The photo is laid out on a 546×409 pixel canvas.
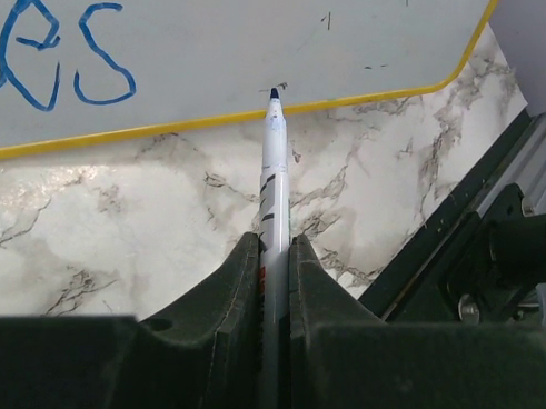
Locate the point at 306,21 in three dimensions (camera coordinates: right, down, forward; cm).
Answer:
(1.6, -8.8, 20.5)

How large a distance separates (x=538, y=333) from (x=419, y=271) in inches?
13.82

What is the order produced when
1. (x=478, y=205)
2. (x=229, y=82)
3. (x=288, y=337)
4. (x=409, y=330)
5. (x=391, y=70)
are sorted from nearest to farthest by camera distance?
(x=409, y=330), (x=288, y=337), (x=229, y=82), (x=391, y=70), (x=478, y=205)

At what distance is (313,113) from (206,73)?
0.132 metres

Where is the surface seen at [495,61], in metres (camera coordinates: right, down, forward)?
(0.284, -0.183, 0.533)

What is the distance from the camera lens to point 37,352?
0.035 metres

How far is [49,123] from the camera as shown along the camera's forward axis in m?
0.192

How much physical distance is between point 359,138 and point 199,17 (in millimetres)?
195

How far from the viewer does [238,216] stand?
0.266 m

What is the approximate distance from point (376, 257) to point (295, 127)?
0.379 ft

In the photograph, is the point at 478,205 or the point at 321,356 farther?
the point at 478,205

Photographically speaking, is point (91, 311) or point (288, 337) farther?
point (91, 311)

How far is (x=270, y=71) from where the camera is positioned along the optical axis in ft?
0.720

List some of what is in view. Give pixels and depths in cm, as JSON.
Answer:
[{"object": "thin marker", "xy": [273, 158], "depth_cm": 14.4}]

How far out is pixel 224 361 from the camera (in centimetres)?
6.9

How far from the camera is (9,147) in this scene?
0.632 feet

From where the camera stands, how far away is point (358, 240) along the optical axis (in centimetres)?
32.1

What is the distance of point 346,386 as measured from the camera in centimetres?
3.4
